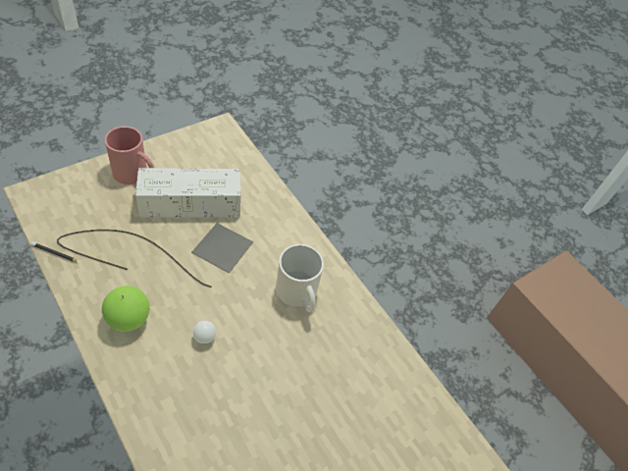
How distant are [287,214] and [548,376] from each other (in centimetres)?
134.2

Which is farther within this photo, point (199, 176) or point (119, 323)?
point (199, 176)

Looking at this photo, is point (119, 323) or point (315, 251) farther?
point (315, 251)

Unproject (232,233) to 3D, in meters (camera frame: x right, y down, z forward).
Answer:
(-0.165, -0.005, 1.175)

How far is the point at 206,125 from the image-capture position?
53.20 inches

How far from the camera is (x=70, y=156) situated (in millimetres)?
2464

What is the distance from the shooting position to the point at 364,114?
2.854m

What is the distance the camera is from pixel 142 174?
1150mm

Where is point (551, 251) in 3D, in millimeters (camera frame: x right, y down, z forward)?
(1014, 69, 2483)

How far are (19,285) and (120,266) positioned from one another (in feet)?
3.966

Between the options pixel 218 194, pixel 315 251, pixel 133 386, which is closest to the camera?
pixel 133 386

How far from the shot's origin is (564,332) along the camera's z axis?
1935mm

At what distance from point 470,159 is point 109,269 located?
205.2cm

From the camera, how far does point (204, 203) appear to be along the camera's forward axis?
115.7cm

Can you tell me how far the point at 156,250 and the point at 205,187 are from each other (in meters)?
0.155

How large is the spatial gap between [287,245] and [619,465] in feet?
4.974

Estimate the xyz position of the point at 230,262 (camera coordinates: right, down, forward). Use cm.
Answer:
(-16.3, 5.2, 113.3)

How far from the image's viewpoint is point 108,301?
981 mm

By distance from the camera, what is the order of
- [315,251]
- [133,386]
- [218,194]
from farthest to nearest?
[218,194]
[315,251]
[133,386]

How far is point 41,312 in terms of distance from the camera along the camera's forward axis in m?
2.031

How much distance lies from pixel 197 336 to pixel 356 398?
294mm

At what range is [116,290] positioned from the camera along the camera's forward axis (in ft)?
3.257
